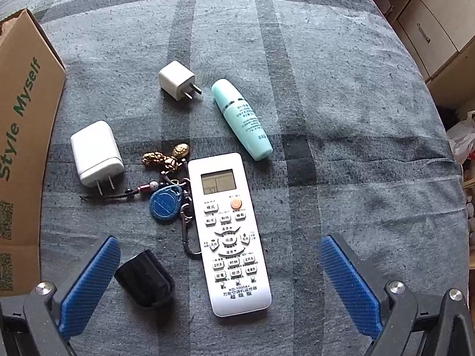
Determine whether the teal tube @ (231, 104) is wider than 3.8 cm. No.
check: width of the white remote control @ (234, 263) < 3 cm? No.
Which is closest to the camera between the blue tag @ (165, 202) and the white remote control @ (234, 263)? The white remote control.
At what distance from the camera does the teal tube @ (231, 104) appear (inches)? 8.7 in.
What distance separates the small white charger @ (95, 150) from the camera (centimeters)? 19.9 cm.
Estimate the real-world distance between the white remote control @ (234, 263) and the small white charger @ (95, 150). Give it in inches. 6.0 in.
